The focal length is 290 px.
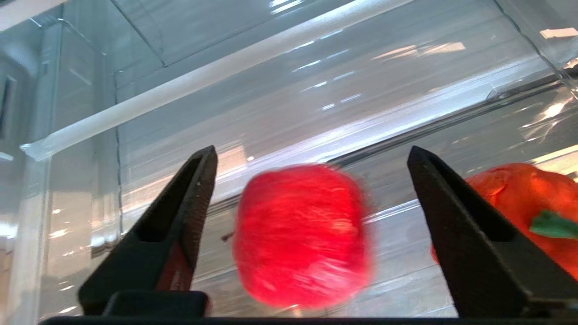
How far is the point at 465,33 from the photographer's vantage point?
0.236 meters

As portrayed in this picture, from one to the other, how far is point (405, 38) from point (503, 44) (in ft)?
0.248

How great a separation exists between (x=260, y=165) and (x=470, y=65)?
19.1cm

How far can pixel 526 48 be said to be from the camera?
0.231 metres

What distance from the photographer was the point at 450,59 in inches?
9.24

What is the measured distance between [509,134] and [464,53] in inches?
3.20

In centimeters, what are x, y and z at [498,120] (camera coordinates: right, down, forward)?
(18.3, -3.7, 25.3)

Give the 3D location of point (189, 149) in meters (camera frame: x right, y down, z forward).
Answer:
(-0.092, -0.012, 0.262)

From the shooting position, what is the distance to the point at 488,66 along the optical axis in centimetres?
23.0

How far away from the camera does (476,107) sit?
26.1 cm

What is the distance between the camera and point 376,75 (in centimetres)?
24.4

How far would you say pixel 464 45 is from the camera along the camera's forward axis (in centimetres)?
23.4

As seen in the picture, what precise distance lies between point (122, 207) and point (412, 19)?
0.312 meters

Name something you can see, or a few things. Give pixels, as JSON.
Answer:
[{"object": "red pepper", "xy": [524, 193]}]

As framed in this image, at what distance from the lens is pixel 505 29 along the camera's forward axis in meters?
0.230
